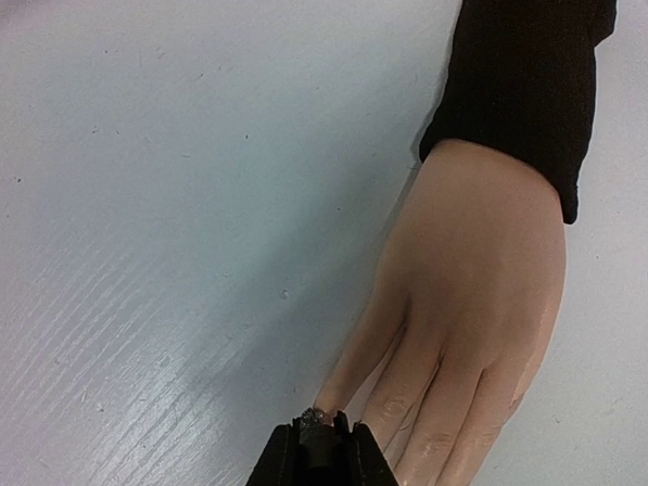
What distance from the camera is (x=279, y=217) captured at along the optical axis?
0.15m

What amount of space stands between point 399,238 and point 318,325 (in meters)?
0.05

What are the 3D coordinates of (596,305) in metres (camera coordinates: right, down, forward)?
(0.149, 0.034, 0.165)

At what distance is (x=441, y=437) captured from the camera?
0.389ft

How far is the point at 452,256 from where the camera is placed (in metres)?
0.12

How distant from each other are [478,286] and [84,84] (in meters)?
0.19

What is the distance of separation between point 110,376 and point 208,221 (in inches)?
2.97

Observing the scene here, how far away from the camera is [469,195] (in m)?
0.12

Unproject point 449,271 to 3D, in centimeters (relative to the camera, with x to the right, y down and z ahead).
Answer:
(4.2, 1.0, 12.0)

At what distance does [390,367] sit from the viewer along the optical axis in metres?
0.12

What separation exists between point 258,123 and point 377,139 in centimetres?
5.1

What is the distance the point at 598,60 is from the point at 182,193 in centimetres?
28.1

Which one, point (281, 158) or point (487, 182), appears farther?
point (281, 158)

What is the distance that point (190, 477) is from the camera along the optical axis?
0.411ft

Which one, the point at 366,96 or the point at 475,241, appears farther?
the point at 366,96

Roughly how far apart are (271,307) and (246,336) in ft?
0.05

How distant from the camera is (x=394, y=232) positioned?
5.23 inches

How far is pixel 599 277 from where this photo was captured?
168 millimetres

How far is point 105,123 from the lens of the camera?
5.50 inches

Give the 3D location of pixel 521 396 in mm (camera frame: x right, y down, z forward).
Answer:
(85, 66, 136)
